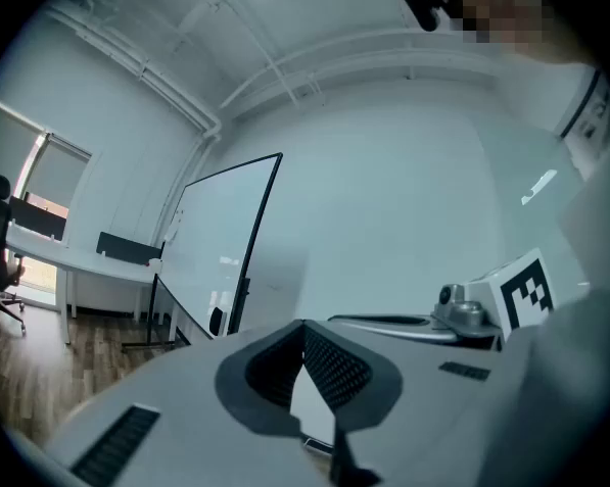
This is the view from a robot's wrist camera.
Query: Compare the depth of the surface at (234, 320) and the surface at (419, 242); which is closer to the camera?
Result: surface at (234, 320)
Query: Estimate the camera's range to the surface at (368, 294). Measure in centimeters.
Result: 80.4
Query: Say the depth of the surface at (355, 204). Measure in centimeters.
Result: 97.0
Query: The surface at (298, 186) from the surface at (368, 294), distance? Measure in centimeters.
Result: 93.8
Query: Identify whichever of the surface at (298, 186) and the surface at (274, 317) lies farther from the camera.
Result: surface at (298, 186)
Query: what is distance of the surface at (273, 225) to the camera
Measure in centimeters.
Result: 119.5
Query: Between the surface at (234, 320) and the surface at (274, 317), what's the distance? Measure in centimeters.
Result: 51.0
